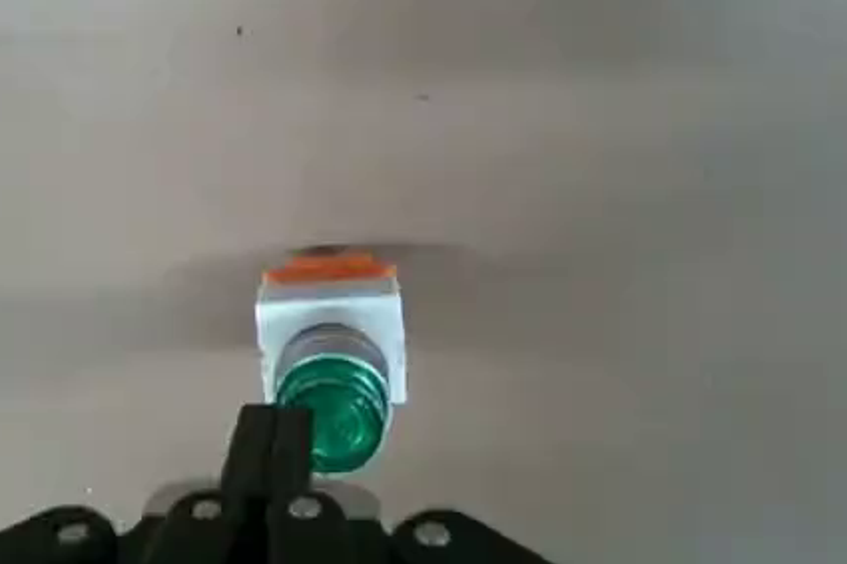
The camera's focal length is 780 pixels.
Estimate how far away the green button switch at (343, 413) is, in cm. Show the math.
Physical size: about 2.4 cm
Edges: (312, 357), (368, 459)
Size in the image = sqrt((368 - 312)^2 + (459 - 357)^2) = 116 px
Depth = focal length * physical size / size in the image = 780 * 2.4 / 116 = 16.1 cm
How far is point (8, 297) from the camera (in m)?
0.240
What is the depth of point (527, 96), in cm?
22.2
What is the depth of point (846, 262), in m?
0.233
